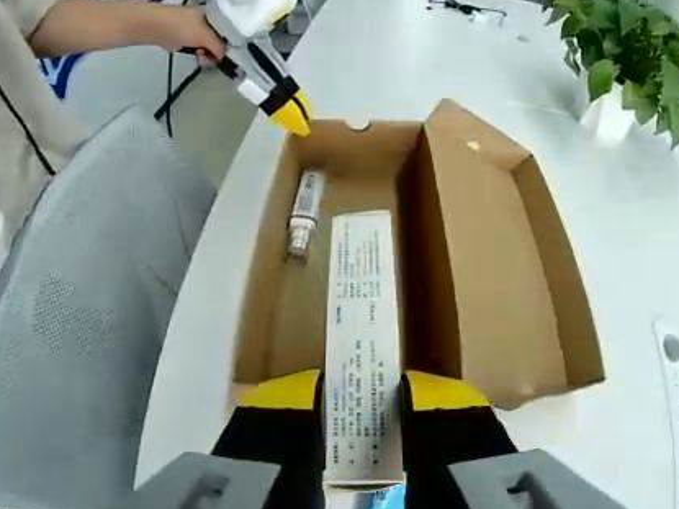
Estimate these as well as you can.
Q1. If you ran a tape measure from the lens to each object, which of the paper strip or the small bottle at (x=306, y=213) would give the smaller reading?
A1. the paper strip

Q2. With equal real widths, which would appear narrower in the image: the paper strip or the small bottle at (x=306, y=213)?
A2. the small bottle

